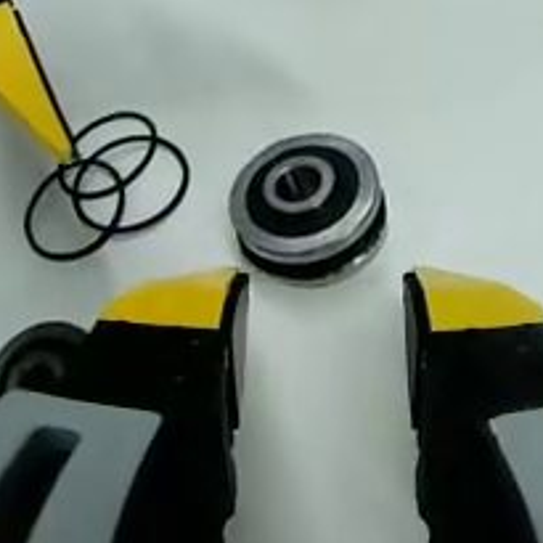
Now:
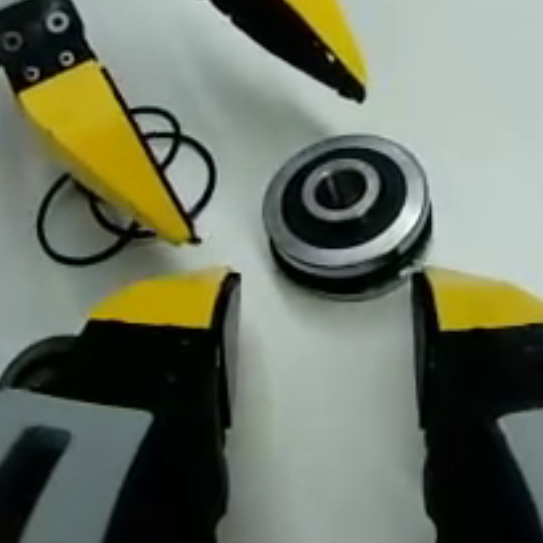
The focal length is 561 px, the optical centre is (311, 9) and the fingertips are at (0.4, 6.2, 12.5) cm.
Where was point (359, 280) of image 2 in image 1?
[317, 266]
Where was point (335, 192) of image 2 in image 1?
[294, 185]
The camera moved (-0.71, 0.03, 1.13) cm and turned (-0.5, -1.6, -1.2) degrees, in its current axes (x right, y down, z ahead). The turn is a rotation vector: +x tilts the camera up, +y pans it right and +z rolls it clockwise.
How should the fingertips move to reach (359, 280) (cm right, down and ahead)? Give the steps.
In image 1: (317, 266)
Lens distortion: too large to triangulate
Estimated depth ~ 12.0 cm
Right of the camera ~ 1.1 cm
Down from the camera ~ 6.3 cm
From the fingertips = (right, down, depth) - fingertips = (1.1, 6.3, 12.0) - (0.4, 6.2, 12.5) = (0.7, 0.1, -0.5) cm
Would closing now pinch that exact spot? yes
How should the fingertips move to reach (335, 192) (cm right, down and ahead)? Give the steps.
In image 1: (294, 185)
Lens distortion: small
With the camera's turn undone = (294, 185) rotated by (0.5, 1.6, 1.2) degrees = (306, 179)
Disparity in x = 306 - 335 = -29 px
Pixels from centre = 306 - 311 = -5 px
Depth = (focal length * move right - pixels from centre * move ahead) / disparity = (561 * (-0.71) - (-5) * 1.13) / (-29) = (-398.31 - (-5.65)) / (-29) = -392.66 / (-29) = 13.5 cm
Right of the camera ~ 0.6 cm
Down from the camera ~ 4.6 cm
From the fingertips = (right, down, depth) - fingertips = (0.6, 4.6, 13.5) - (0.4, 6.2, 12.5) = (0.2, -1.6, 1.0) cm
Would closing now pinch that exact spot? maybe
